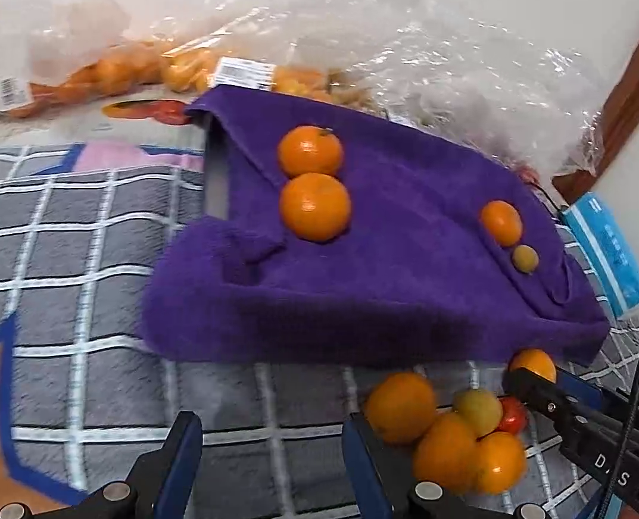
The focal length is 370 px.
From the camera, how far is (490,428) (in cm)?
16.0

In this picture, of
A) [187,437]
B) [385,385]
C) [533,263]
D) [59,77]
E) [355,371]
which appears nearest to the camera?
[187,437]

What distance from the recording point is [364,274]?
8.25 inches

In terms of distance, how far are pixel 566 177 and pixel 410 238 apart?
59.4 centimetres

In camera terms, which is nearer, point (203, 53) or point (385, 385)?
point (385, 385)

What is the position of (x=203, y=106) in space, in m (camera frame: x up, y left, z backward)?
(0.109, 0.075, -0.230)

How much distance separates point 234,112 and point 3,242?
0.585ft

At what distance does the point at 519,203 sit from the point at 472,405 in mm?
269

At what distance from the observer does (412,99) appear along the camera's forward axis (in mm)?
339

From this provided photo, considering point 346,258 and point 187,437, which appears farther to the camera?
point 346,258

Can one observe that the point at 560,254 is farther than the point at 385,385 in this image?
Yes

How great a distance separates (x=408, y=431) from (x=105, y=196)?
0.206 m

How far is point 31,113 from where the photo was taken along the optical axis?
0.745 feet

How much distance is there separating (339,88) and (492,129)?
0.171m

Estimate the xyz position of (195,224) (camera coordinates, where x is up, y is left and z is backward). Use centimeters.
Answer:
(1.6, 5.2, -14.9)

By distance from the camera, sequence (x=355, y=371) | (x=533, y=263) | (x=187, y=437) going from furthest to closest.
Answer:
(x=533, y=263) → (x=355, y=371) → (x=187, y=437)

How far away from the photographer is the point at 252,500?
114 millimetres

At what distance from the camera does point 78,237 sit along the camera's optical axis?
165 mm

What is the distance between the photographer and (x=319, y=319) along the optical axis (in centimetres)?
14.8

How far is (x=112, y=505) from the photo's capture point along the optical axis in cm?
5.6

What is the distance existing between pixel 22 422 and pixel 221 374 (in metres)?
0.089

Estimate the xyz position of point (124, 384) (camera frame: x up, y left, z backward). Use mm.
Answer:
(-47, 75, -121)

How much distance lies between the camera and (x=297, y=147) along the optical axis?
23.3 centimetres
